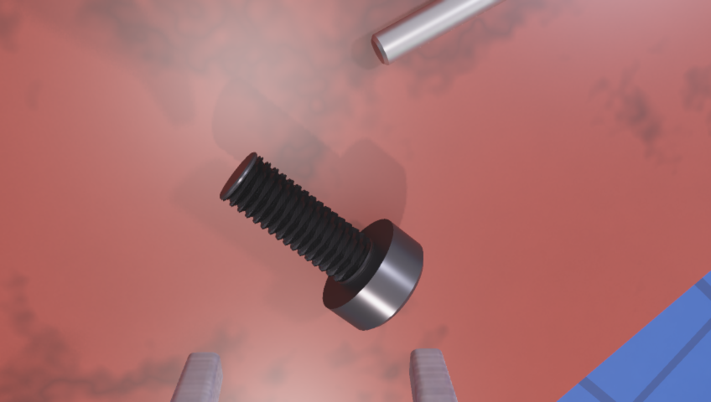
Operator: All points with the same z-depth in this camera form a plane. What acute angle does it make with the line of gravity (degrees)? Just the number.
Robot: 72
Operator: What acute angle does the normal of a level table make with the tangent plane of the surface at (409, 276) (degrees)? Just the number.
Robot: 60
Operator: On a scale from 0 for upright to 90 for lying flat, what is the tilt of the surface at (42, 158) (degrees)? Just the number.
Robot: 90
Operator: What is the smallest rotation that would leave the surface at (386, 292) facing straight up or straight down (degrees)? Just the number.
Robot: 4
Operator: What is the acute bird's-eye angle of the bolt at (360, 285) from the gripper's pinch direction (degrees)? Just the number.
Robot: 40
